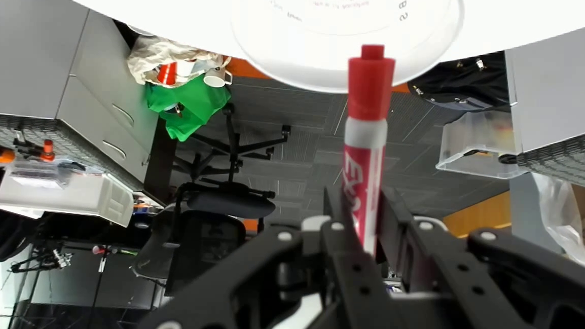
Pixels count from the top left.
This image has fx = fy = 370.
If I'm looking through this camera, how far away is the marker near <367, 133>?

0.15 metres

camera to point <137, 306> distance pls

4.39 metres

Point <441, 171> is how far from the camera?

2.99 metres

